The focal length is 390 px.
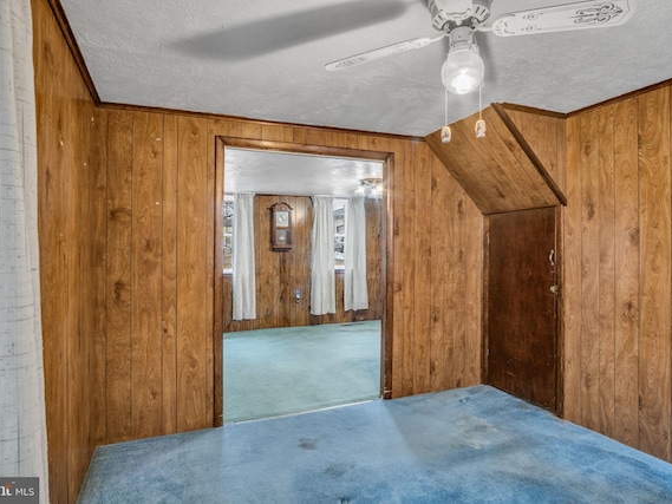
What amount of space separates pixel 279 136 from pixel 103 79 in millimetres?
1173

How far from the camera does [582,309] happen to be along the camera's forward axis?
2826mm

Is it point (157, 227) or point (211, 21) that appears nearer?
point (211, 21)

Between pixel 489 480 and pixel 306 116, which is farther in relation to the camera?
pixel 306 116

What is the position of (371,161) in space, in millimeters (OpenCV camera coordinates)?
(297, -766, 3286)

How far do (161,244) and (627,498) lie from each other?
3.02 m

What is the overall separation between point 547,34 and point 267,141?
1.88 meters

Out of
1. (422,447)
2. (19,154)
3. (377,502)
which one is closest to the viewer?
(19,154)

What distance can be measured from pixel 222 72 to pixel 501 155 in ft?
6.69

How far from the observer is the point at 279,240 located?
252 inches

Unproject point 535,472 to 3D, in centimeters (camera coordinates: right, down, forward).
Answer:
(111, 123, 217)

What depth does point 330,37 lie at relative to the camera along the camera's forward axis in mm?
1761

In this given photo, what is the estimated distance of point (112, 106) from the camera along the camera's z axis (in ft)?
8.37

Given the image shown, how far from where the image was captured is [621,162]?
2566 millimetres

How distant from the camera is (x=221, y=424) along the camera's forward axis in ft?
9.13

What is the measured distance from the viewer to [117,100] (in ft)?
8.23

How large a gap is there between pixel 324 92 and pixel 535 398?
2797mm

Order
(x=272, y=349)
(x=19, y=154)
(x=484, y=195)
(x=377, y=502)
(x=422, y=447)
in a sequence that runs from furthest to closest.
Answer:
1. (x=272, y=349)
2. (x=484, y=195)
3. (x=422, y=447)
4. (x=377, y=502)
5. (x=19, y=154)

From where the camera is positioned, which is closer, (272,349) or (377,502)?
(377,502)

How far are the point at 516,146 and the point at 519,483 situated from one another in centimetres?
213

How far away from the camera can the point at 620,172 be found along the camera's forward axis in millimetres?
2576

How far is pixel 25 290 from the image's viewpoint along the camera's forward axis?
0.90m

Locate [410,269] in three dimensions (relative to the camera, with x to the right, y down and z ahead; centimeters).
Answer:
(63, 15, 331)
